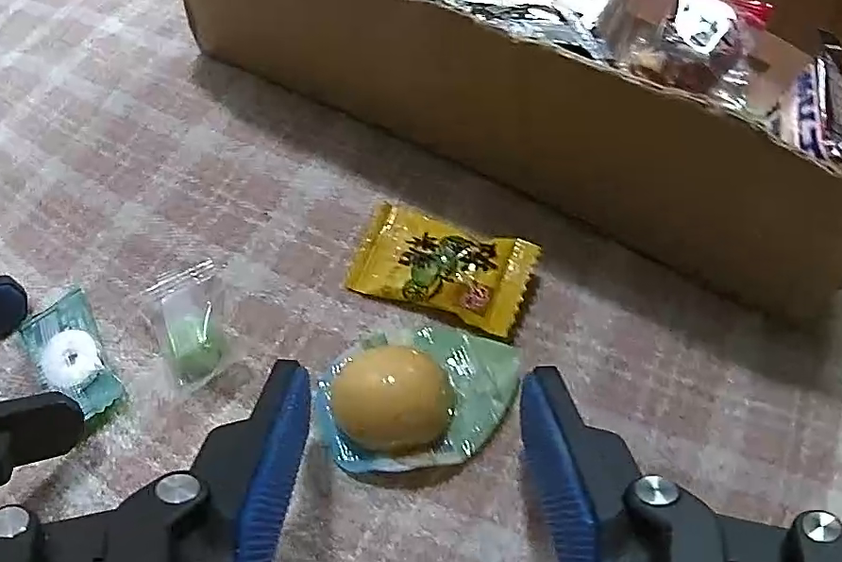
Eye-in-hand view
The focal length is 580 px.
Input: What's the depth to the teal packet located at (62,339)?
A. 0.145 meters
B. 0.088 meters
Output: A
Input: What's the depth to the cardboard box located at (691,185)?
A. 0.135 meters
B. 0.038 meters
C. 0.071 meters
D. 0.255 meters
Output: A
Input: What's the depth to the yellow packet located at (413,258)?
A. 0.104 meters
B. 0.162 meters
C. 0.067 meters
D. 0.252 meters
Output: B
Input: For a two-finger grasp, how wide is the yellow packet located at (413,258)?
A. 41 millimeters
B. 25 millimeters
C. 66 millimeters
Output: B
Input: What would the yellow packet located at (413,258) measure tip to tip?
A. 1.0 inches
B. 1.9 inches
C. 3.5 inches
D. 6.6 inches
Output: B
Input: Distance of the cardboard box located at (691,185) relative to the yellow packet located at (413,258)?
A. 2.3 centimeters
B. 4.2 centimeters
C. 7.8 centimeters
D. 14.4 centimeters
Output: C
